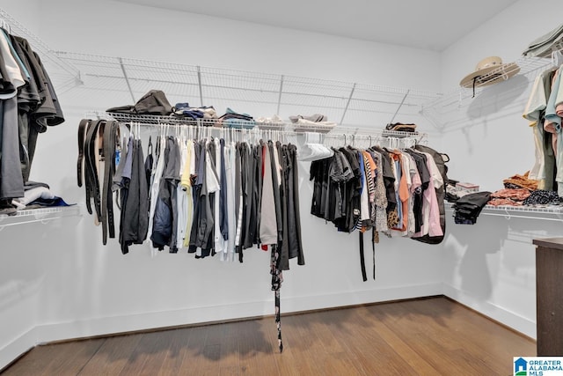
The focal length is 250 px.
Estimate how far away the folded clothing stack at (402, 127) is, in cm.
246.5
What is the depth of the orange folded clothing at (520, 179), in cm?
196.7
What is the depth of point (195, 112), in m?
1.951
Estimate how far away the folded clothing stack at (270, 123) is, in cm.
211.5
